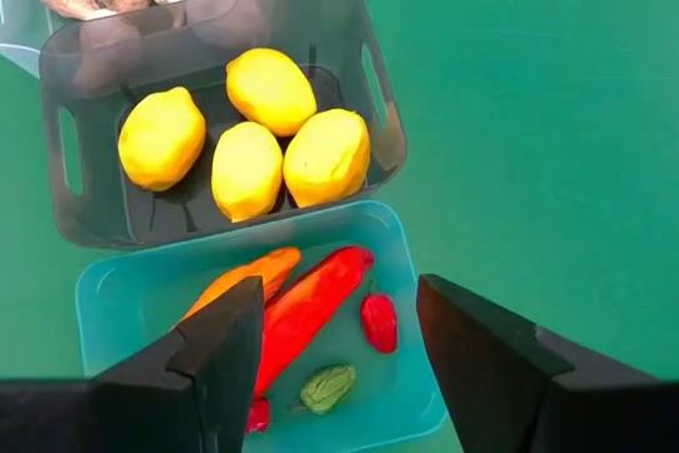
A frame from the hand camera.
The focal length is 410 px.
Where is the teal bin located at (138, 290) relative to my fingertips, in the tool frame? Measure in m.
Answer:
0.123 m to the left, 0.086 m down, 0.157 m forward.
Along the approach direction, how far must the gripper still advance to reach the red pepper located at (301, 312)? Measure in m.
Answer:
About 0.121 m.
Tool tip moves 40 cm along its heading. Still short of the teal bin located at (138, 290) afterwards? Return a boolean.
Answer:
False
